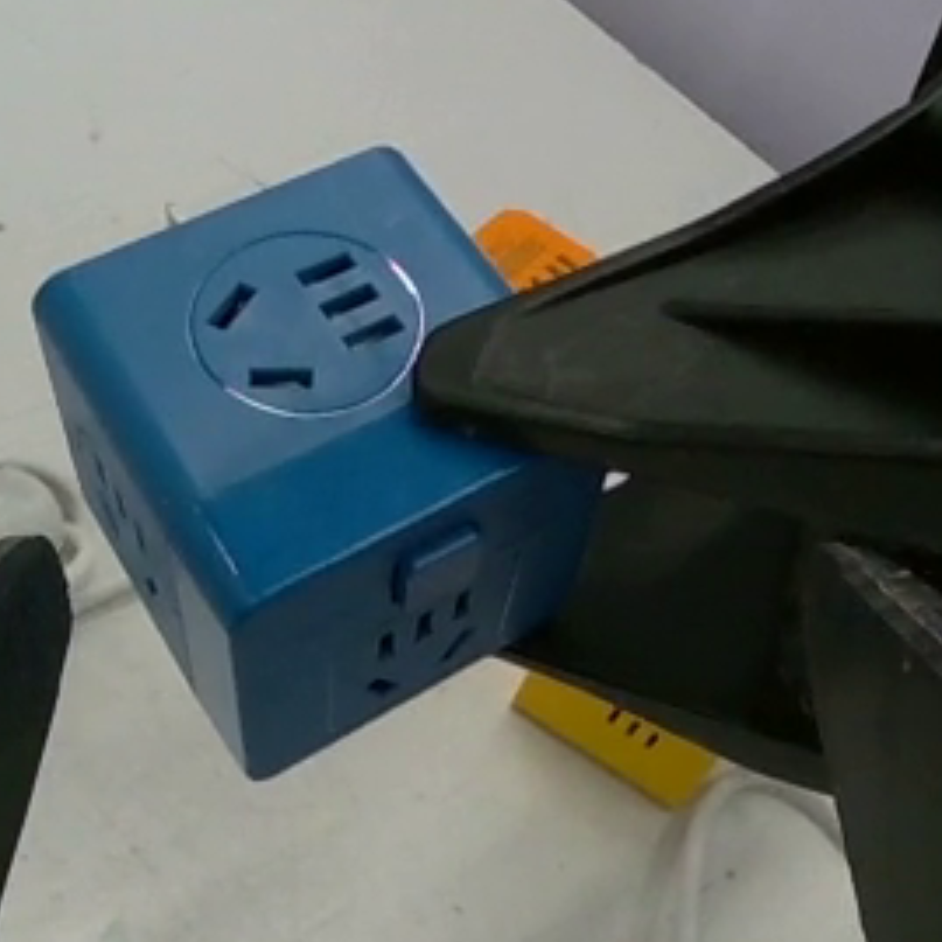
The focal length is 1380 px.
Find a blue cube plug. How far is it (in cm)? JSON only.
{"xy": [330, 548], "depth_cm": 16.7}
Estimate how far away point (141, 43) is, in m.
0.60
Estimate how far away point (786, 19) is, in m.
0.74
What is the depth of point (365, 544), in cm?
16.9
